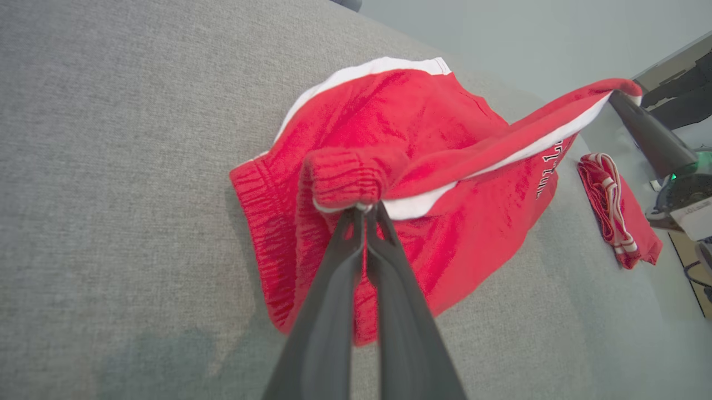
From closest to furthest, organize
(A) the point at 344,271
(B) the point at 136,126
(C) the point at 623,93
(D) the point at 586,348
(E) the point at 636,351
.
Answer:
(A) the point at 344,271, (B) the point at 136,126, (C) the point at 623,93, (D) the point at 586,348, (E) the point at 636,351

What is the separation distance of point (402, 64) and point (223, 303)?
0.828 ft

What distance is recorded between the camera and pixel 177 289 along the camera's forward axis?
0.13 m

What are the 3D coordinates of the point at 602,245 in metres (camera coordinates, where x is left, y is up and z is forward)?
(-0.344, -0.077, 0.365)

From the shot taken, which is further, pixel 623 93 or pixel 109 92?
pixel 623 93

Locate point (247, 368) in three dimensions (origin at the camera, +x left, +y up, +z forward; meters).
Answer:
(0.054, -0.088, 0.130)

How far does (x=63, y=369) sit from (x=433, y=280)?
19.7cm

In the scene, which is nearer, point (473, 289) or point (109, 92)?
point (109, 92)

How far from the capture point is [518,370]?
0.693 feet

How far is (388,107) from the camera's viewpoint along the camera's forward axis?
0.23 m

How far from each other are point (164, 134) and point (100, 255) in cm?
7.0

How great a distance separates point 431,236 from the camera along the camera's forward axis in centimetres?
19.5

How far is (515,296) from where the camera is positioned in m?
0.23

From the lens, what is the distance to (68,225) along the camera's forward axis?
116 mm

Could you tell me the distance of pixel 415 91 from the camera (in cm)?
25.1

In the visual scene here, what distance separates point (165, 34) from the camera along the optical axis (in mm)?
174

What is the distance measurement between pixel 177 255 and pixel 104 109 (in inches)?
3.55
